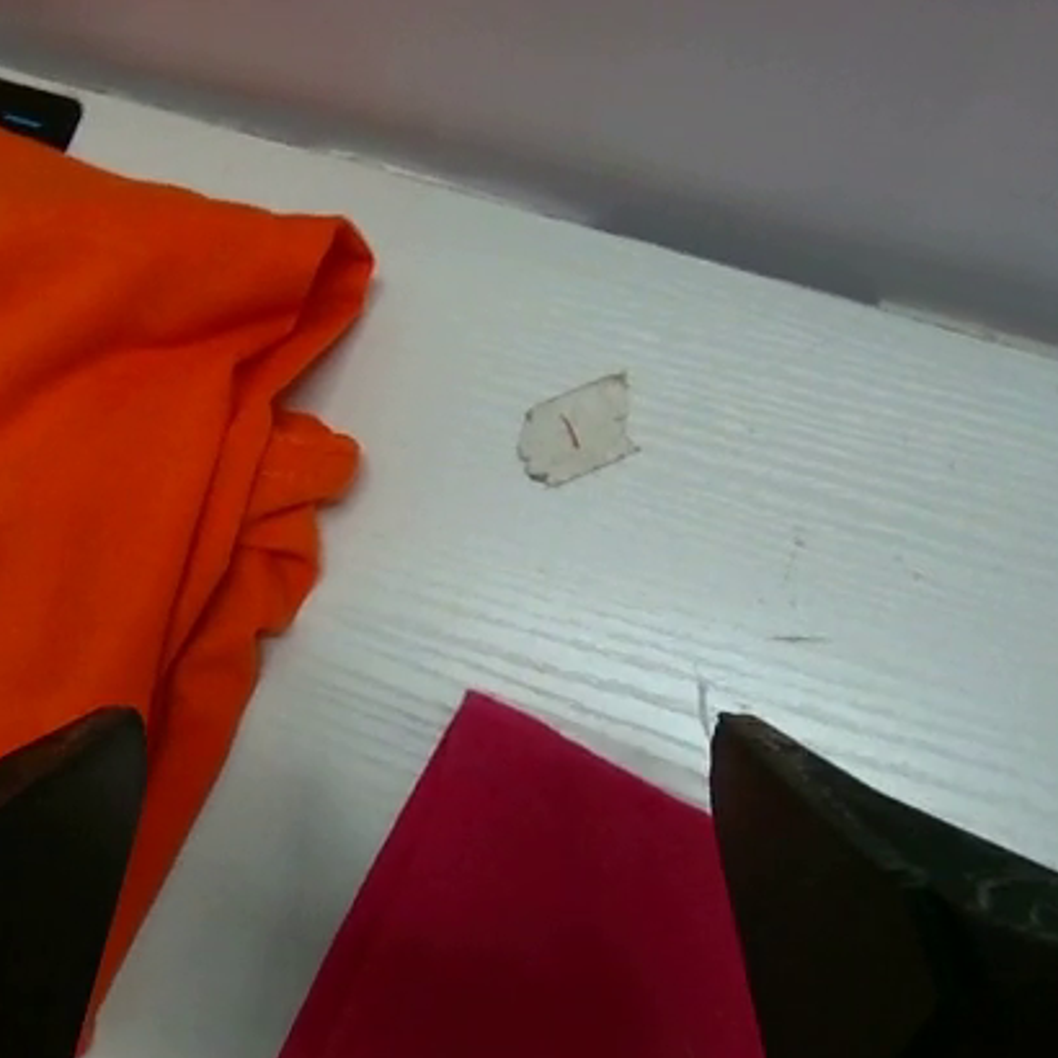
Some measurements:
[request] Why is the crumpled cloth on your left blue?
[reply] It isn't blue; it's orange.
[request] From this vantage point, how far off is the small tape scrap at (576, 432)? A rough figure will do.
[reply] 24 cm
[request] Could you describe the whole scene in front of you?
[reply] A white surface with a visible wood grain and a few scuff marks runs up to a greyish wall or panel. Crumpled orange fabric covers the left side, with the corner of a black object showing behind it, and a flat crimson item lies at the bottom. A small torn off-white scrap with a short reddish mark sits near the middle, and my dark gripper fingers reach in from both lower sides.
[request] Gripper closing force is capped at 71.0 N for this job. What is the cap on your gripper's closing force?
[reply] My closing force is capped at 71.0 N.
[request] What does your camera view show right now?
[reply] I see a white wood-grained surface with a crumpled orange cloth, a flat dark pink item and a small torn off-white scrap, with two dark gripper fingers at the lower edges.
